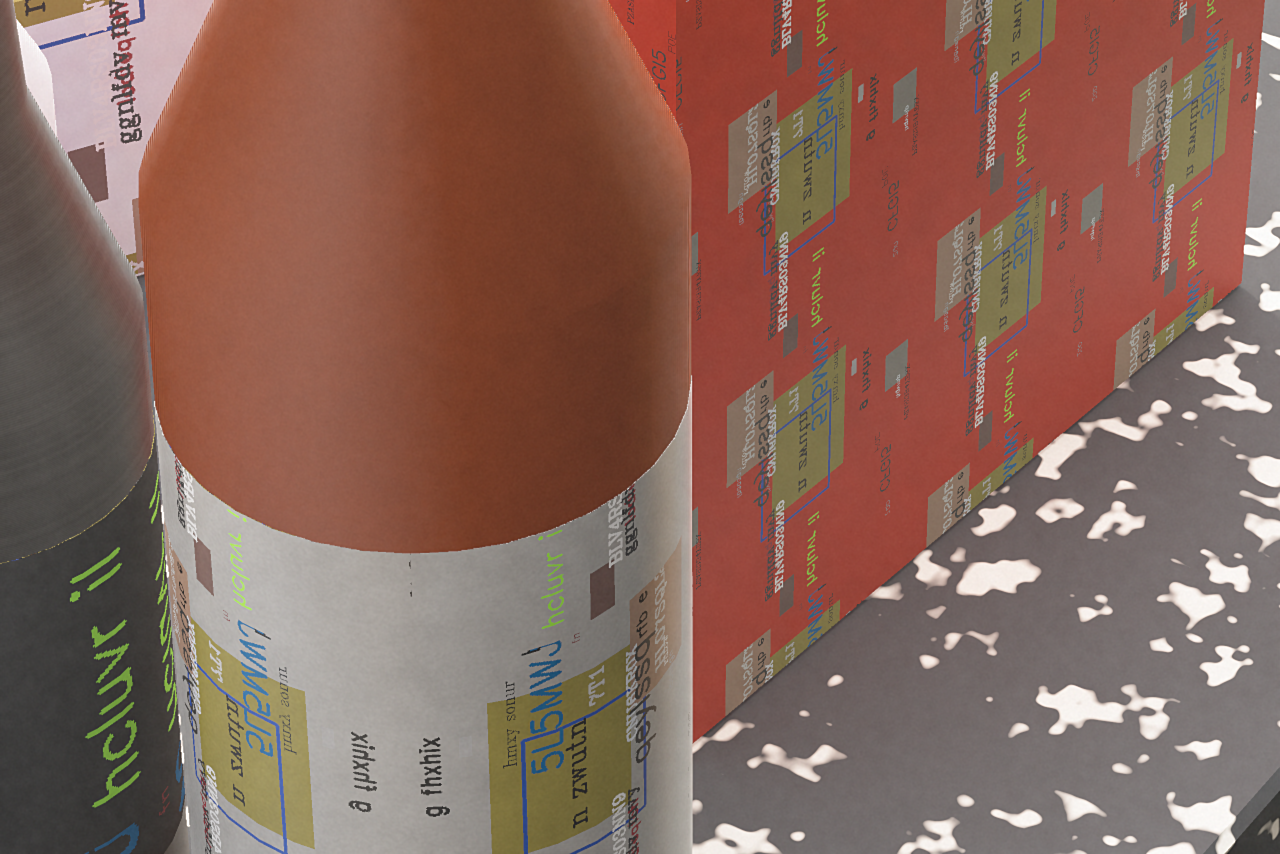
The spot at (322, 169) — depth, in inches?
27.6 inches
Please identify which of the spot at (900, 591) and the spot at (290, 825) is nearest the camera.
the spot at (290, 825)
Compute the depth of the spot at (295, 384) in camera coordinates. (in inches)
28.1 inches
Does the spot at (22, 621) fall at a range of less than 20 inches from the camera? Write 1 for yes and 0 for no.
0
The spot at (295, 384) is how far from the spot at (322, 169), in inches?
1.2 inches
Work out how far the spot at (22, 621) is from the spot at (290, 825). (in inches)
2.1 inches
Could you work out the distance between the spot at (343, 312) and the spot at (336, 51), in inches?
1.4 inches
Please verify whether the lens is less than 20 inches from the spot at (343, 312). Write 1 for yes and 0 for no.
0
